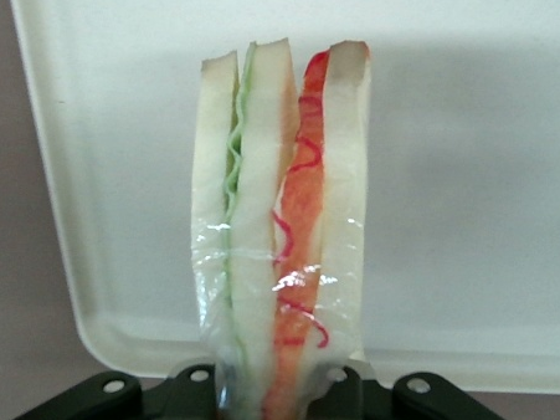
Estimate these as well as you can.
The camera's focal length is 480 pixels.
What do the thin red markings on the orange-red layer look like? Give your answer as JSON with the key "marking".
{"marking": "wavy, curling lines"}
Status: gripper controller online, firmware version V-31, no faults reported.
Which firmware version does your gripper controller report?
V-31
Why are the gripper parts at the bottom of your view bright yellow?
They aren't yellow; they're black.
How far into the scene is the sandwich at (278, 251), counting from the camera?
around 11.7 centimetres
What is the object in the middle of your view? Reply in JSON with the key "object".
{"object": "sandwich"}
